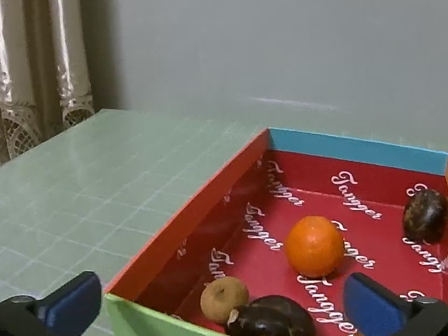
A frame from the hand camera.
Q: Out of the dark brown fruit at pixel (425, 212) and the small tan round fruit at pixel (222, 295), which is closer in?
A: small tan round fruit
Q: What's the minimum gripper opening that fits around the orange at pixel (315, 249)? Use centimetres. No need to be exact. Just the number.
A: 4
